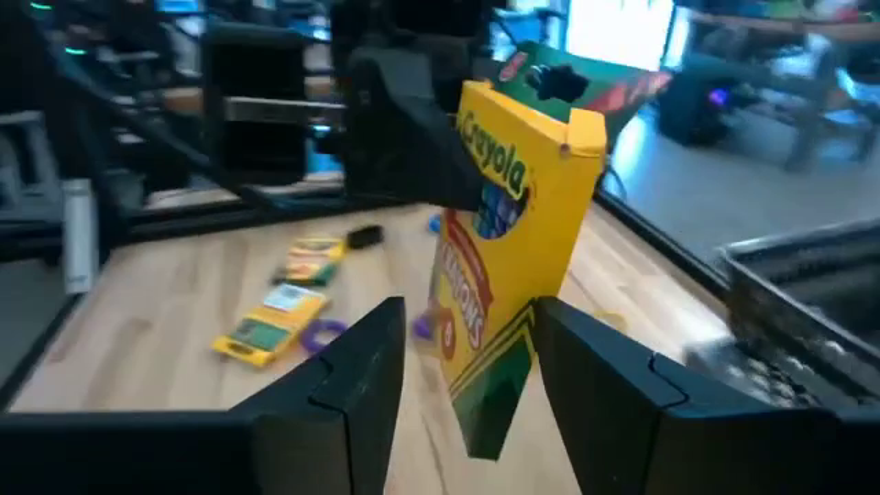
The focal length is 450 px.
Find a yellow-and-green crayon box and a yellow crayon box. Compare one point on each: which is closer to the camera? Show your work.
Yellow-and-green crayon box: at (505, 245), depth ≈ 12.2 cm
Yellow crayon box: at (279, 318), depth ≈ 49.1 cm
Comparison: 12.2 < 49.1
Closer: yellow-and-green crayon box
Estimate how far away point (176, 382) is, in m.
0.43
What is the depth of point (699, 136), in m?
3.22
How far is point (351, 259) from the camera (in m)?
0.61
